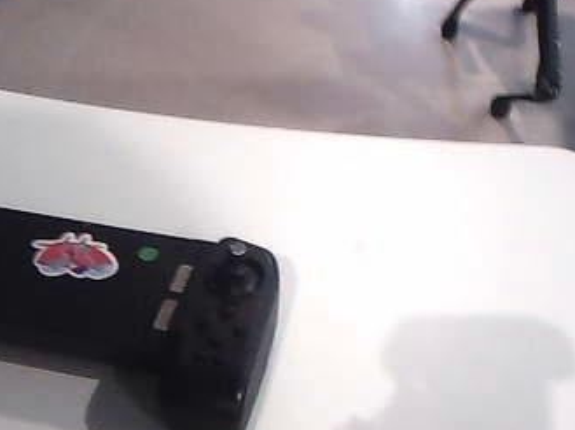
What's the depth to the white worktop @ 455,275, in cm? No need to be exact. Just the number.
45

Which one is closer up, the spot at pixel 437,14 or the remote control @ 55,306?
remote control @ 55,306

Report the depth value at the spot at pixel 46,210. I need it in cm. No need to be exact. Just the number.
49

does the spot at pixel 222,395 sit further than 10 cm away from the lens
yes

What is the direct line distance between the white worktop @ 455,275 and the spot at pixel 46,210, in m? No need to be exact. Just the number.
0.25

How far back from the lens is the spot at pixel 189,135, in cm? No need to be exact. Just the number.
55

